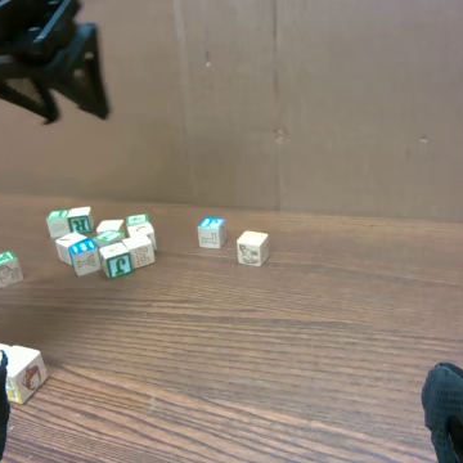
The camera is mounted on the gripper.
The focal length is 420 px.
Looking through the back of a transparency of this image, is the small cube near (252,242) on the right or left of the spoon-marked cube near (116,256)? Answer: left
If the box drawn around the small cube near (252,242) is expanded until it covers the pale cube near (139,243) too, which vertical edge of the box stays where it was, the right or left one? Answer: right
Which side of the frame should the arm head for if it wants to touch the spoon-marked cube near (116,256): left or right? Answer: left
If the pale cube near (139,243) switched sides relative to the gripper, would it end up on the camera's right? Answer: yes
